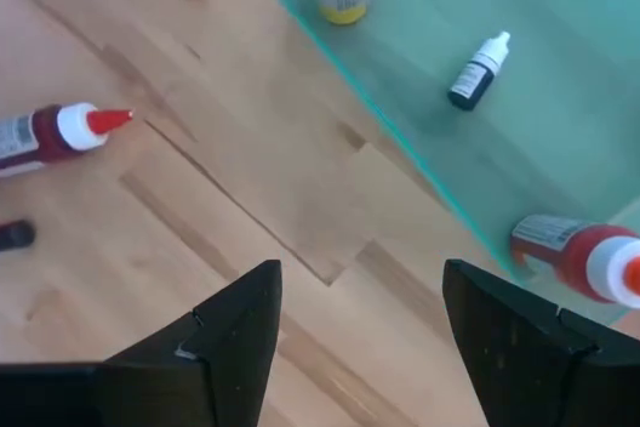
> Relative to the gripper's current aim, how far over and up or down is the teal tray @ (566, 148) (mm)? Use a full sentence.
The sideways and vertical offset from the gripper's axis to the teal tray is 134 millimeters to the right and 9 millimeters up.
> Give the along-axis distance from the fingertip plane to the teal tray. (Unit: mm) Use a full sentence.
The forward offset of the teal tray from the gripper's fingertips along the tool axis is 148 millimeters.
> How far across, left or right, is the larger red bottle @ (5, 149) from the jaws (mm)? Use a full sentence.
The TCP must translate sideways to align with the larger red bottle @ (5, 149), by 214 millimeters to the left.
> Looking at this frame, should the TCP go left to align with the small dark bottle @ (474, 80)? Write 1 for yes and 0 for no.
0
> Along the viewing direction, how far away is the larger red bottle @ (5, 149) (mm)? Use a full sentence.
The camera is separated from the larger red bottle @ (5, 149) by 240 millimeters.
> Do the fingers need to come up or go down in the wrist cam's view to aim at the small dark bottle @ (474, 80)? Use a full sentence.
For the fingers to point right at the small dark bottle @ (474, 80), the wrist-cam view says move up.
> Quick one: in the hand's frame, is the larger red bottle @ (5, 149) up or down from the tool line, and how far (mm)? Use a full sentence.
On the wrist cam picture, the larger red bottle @ (5, 149) is away from where the fingers aim, vertically, by 9 millimeters up.
